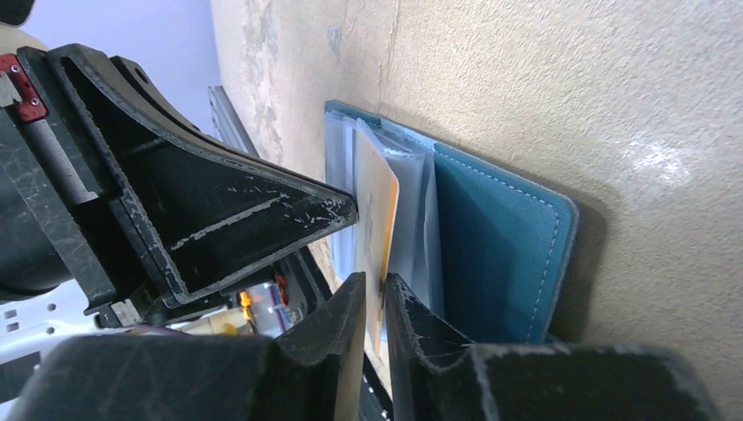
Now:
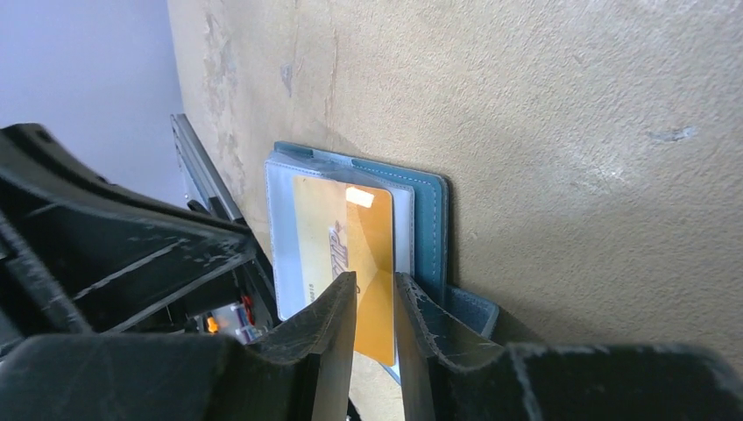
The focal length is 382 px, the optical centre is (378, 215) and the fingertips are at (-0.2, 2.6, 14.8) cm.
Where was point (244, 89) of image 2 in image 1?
[284, 57]
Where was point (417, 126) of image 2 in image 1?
[502, 95]
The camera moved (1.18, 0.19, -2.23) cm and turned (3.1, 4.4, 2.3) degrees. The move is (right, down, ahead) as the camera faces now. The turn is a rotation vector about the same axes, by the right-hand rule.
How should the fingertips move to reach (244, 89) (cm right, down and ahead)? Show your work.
Same point in image 1: (284, 57)
Lens distortion: small
With the camera's turn undone = (284, 57) rotated by (-3.1, -4.4, -2.3) degrees = (249, 82)
Disparity in y = 82 - 89 = -7 px, too small to triangulate
Estimated depth ≈ 28.3 cm
Right of the camera ≈ -10.1 cm
Down from the camera ≈ -9.4 cm
From the fingertips = (right, down, depth) - fingertips = (-10.1, -9.4, 28.3) - (-0.2, 2.6, 14.8) = (-9.9, -12.0, 13.5) cm
Is that point where the fingertips would close? no
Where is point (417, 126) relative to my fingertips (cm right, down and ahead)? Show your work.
Same point in image 1: (502, 95)
Lens distortion: small
With the camera's turn undone = (502, 95) rotated by (-3.1, -4.4, -2.3) degrees = (464, 115)
Disparity in x = 464 - 417 = 47 px
Pixels from centre = 464 - 378 = 86 px
Depth = (focal length × move right - pixels from centre × move ahead) / disparity = (382 × 1.18 - 86 × (-2.23)) / 47 = (450.76 - (-191.78)) / 47 = 642.54 / 47 = 13.7 cm
Right of the camera = (x - centre x) × depth / focal length = (417 - 378) × 13.7 / 382 = 1.4 cm
Down from the camera = (y - centre y) × depth / focal length = (126 - 215) × 13.7 / 382 = -3.2 cm
From the fingertips = (right, down, depth) - fingertips = (1.4, -3.2, 13.7) - (-0.2, 2.6, 14.8) = (1.6, -5.8, -1.1) cm
Is that point where the fingertips would close? no
